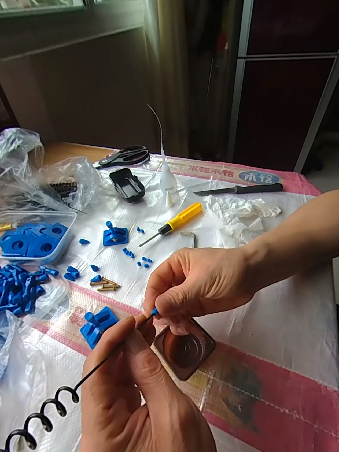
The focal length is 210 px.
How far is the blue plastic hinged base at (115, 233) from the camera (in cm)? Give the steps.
Edge pixels: (103, 234), (128, 234)
Real size across the line of sight: about 4.5 cm
Size in pixels = 128 - 103 = 25 px
Distance from the camera = focal length * real size / size in pixels = 210 * 4.5 / 25 = 37.8 cm
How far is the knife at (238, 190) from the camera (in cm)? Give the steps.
Edge pixels: (193, 193), (283, 187)
Real size across the line of sight: about 18.5 cm
Size in pixels = sqrt((283 - 193)^2 + (193 - 187)^2) = 90 px
Distance from the camera = focal length * real size / size in pixels = 210 * 18.5 / 90 = 43.2 cm
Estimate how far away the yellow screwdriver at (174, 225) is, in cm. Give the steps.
Edge pixels: (140, 247), (200, 203)
Real size across the line of sight: about 13.6 cm
Size in pixels = sqrt((200 - 140)^2 + (247 - 203)^2) = 74 px
Distance from the camera = focal length * real size / size in pixels = 210 * 13.6 / 74 = 38.6 cm
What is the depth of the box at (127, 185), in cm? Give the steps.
Edge pixels: (116, 170), (139, 200)
Real size across the line of sight: about 8.3 cm
Size in pixels = sqrt((139 - 116)^2 + (200 - 170)^2) = 38 px
Distance from the camera = focal length * real size / size in pixels = 210 * 8.3 / 38 = 45.9 cm
